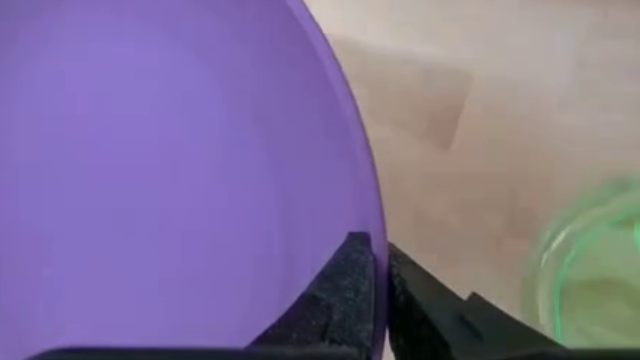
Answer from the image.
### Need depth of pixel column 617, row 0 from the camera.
Approx. 236 millimeters

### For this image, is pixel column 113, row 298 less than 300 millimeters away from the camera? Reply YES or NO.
YES

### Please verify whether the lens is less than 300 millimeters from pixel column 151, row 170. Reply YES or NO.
YES

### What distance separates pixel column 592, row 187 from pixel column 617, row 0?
Approx. 97 millimeters

